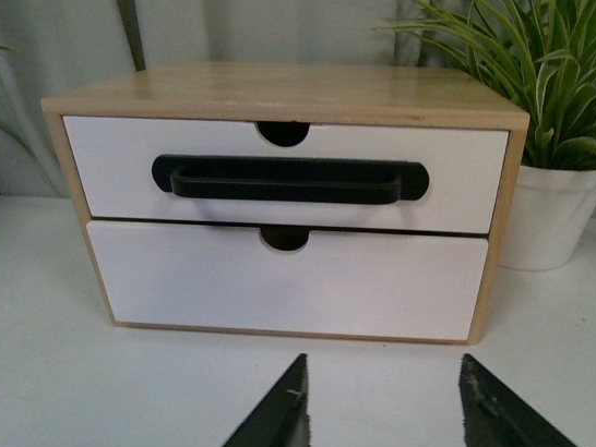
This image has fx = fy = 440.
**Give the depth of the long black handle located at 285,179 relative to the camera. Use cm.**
around 29.7 centimeters

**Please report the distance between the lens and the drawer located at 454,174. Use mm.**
around 313 millimeters

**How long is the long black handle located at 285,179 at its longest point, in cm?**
around 20.3 centimeters

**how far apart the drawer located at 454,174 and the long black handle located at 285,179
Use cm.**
around 12.1 centimeters

